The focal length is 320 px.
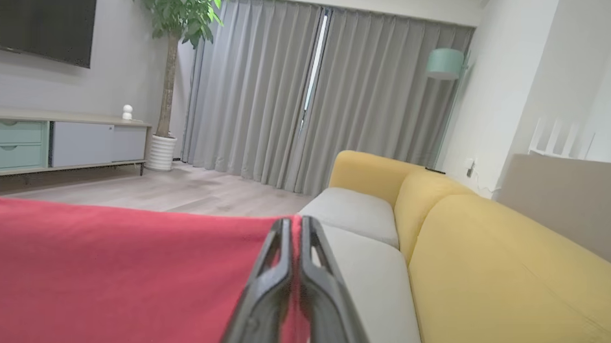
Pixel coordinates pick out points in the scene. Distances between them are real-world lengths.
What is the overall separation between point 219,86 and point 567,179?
3593 millimetres

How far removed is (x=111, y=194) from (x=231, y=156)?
5.798ft

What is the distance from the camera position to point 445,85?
3.331m

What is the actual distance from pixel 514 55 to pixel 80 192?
286.8 cm

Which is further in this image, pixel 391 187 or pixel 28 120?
pixel 391 187

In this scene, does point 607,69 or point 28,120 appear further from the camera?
point 28,120

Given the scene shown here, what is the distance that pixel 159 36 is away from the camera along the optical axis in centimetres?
321.9

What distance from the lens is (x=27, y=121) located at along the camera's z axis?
1874mm

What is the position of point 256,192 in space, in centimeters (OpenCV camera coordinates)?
(-51.0, 22.2, 331.7)

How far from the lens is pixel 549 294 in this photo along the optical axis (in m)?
0.469

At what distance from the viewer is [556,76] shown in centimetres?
143.7

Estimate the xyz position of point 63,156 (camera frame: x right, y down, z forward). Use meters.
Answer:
(-1.680, -0.109, 2.133)

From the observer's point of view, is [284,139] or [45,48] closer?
[45,48]

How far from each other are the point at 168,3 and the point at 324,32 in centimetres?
157.4

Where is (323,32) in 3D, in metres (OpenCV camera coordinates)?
(0.190, -1.481, 3.568)

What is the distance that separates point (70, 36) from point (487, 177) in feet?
9.513

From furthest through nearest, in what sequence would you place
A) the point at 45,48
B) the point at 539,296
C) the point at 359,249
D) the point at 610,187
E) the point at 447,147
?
the point at 447,147 → the point at 45,48 → the point at 359,249 → the point at 610,187 → the point at 539,296

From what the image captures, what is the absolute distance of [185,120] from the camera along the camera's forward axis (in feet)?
13.159

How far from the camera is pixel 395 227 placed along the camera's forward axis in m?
1.958

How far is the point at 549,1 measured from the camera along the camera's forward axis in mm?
1529

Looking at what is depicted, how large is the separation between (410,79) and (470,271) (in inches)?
117.66

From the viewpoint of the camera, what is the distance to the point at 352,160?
269.0cm

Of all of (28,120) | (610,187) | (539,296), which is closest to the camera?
(539,296)
